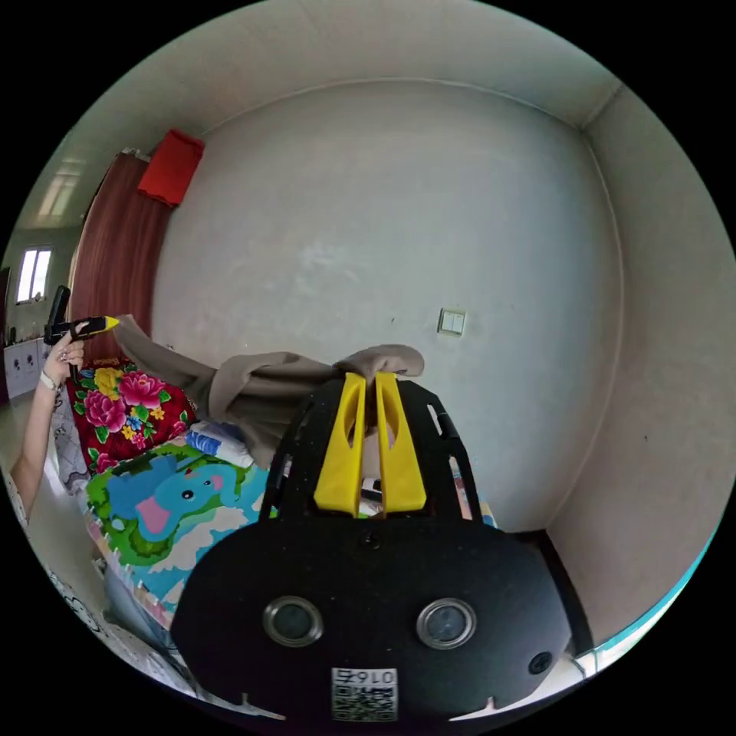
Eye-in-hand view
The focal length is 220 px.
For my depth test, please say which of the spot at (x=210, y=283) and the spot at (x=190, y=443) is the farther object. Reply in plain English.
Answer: The spot at (x=210, y=283) sits farther back.
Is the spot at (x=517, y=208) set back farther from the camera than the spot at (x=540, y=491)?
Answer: No.
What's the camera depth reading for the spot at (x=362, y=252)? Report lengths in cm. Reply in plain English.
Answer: The spot at (x=362, y=252) sits about 81.6 cm away.
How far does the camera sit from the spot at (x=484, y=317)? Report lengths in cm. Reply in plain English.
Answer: About 80.0 cm.
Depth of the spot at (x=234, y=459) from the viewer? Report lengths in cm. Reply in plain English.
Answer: Around 71.4 cm.
